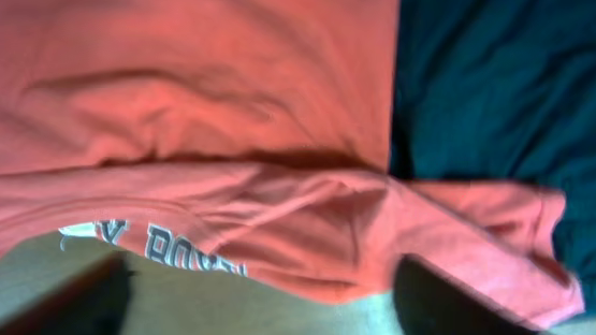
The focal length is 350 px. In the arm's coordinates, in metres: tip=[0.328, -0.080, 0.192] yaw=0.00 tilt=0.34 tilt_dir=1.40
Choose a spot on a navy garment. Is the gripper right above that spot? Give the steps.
Navy garment: at (502, 112)
Going straight down, the gripper lands at: (248, 161)
Gap right in the image ≈ 0.209 m
Gap up in the image ≈ 0.043 m
Image right, in the arm's axes = (cos(yaw), sin(yaw)) = (cos(0.00), sin(0.00)) = (1.000, 0.000)
Image up, in the arm's axes = (-sin(yaw), cos(yaw)) = (0.000, 1.000)
Move = gap right × image right + gap up × image up = 0.209 × (1.000, 0.000) + 0.043 × (0.000, 1.000) = (0.209, 0.043) m
Goal = tip + move = (0.328, -0.080) + (0.209, 0.043) = (0.537, -0.037) m
Length of the move = √(0.209² + 0.043²) = 0.213 m
Lined up (within 0.02 m)? 0.213 ≥ 0.02, so no
